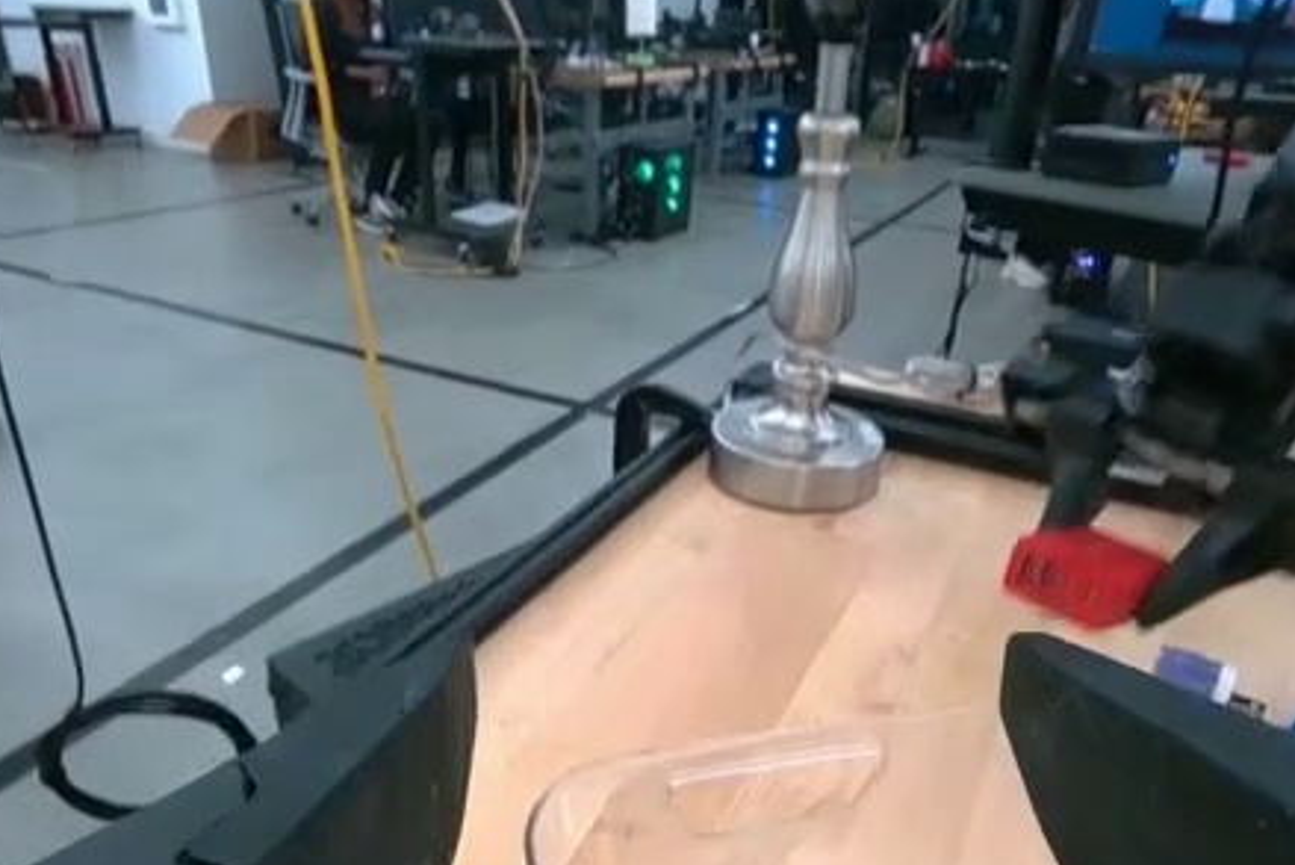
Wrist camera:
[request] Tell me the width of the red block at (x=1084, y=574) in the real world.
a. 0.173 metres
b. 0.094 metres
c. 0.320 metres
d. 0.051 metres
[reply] d
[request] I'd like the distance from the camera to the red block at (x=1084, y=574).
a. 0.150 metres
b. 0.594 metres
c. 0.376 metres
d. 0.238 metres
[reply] c
